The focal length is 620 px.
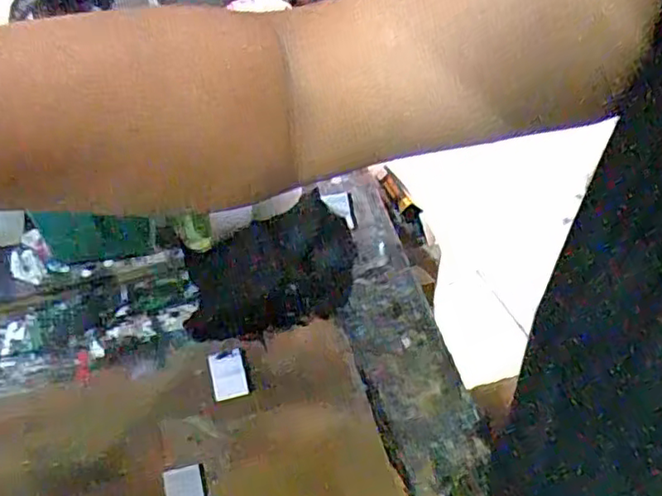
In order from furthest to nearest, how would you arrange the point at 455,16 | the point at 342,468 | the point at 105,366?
the point at 105,366 > the point at 342,468 > the point at 455,16

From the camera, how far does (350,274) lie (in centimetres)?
57.1

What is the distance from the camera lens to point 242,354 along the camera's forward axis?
0.523 metres

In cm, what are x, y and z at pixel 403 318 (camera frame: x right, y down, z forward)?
(6.4, 6.3, 54.6)

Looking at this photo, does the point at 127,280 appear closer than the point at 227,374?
No

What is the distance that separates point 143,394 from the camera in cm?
52.4

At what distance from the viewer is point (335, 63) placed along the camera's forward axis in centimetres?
29.3

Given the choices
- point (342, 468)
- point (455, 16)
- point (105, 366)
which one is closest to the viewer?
point (455, 16)

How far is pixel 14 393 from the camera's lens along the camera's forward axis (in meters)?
0.514

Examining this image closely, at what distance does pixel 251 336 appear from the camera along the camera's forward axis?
0.537m

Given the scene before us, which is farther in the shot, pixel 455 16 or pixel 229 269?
pixel 229 269

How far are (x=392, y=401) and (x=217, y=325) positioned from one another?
16.8 centimetres

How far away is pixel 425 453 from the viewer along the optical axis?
0.473 metres

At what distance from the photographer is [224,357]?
51.9 cm

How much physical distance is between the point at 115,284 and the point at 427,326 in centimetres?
28.5

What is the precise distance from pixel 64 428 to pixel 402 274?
1.046 ft

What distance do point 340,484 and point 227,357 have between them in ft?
0.453

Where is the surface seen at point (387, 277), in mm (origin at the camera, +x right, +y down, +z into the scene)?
(53, 27, 574)

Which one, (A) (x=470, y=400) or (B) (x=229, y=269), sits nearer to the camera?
(A) (x=470, y=400)

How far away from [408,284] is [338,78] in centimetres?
30.1

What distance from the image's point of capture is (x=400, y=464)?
0.470 meters

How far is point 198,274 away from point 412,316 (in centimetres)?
20.2

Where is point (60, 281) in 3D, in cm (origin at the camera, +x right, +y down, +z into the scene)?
(-24.6, 3.1, 56.3)
